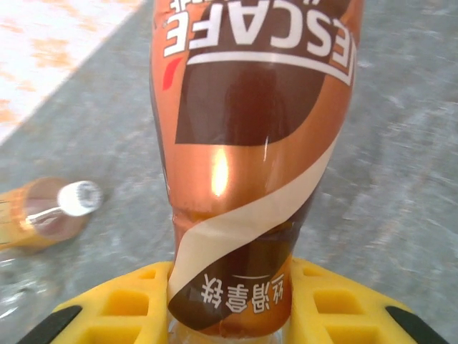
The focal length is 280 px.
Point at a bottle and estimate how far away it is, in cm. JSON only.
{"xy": [44, 213], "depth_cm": 24.9}
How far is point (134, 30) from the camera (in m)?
0.395
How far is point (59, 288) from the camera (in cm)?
27.9
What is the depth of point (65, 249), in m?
0.296
